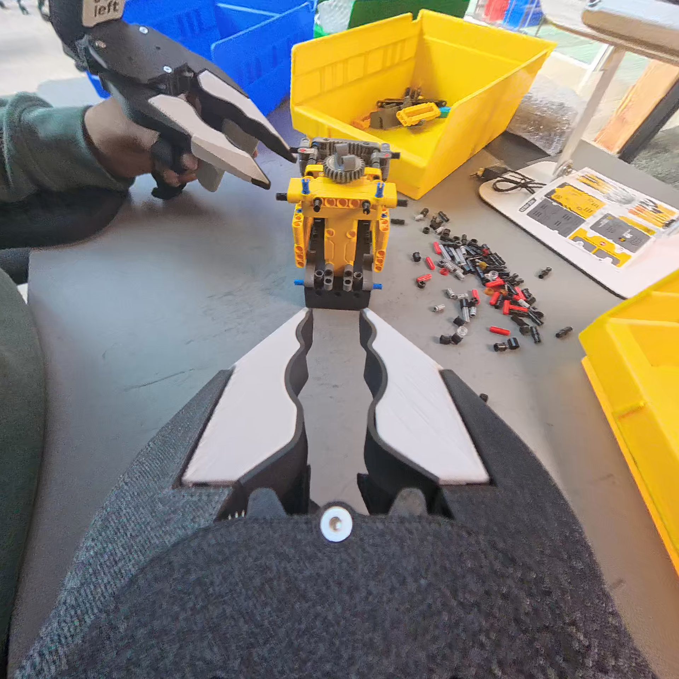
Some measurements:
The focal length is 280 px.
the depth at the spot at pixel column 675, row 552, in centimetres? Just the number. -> 16.4
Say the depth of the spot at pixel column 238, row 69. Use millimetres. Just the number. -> 360
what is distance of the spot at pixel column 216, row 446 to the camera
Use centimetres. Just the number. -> 6.9
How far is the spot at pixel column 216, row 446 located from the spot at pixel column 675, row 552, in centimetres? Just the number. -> 26.2
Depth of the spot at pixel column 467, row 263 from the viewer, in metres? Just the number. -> 0.294
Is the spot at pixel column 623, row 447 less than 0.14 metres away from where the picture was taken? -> no
